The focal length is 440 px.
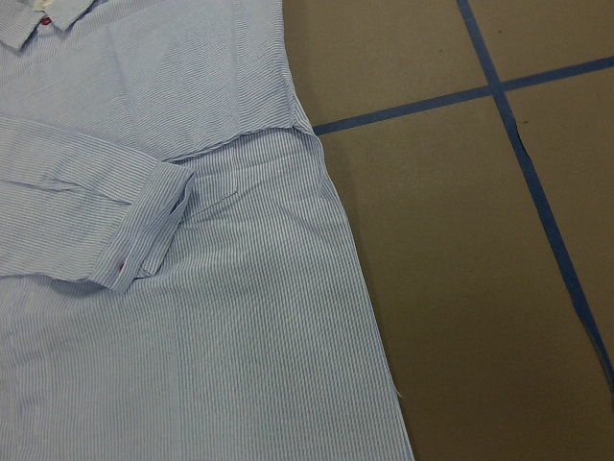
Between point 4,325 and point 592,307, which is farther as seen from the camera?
point 4,325

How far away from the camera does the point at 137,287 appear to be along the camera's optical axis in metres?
0.35

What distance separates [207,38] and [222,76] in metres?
0.05

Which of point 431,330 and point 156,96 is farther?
point 156,96

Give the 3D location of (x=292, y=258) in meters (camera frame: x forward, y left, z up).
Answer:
(0.345, 0.013, -0.023)

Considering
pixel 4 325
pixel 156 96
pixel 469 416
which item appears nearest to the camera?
pixel 469 416

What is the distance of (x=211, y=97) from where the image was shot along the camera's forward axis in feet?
1.38

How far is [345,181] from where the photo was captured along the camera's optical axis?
14.47 inches

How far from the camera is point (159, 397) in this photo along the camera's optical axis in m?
0.33

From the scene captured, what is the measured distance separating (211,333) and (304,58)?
0.26 meters

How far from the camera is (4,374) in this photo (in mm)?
352

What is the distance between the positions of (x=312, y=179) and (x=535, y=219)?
0.17m

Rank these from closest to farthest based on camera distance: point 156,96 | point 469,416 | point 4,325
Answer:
point 469,416 → point 4,325 → point 156,96

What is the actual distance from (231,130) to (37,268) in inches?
7.99

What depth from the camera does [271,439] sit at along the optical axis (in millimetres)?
305

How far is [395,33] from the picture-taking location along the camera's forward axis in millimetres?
412

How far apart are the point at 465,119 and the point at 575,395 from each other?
0.22m

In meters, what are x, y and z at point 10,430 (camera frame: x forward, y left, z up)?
(0.337, 0.228, -0.154)

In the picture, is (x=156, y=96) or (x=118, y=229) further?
(x=156, y=96)

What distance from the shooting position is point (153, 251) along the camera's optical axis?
365mm

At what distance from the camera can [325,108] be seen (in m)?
0.40

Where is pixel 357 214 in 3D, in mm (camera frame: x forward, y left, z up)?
(356, -39, 12)

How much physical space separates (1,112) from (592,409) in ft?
1.90
